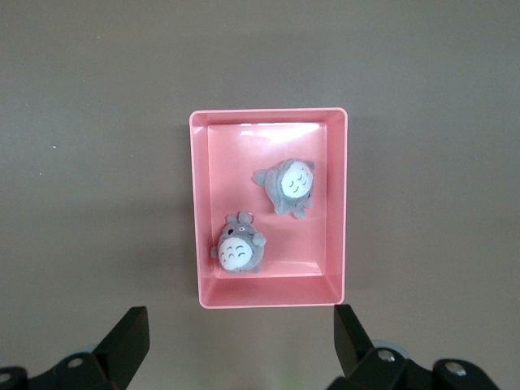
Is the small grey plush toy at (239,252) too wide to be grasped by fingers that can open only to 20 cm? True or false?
false

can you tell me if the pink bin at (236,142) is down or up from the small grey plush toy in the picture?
up

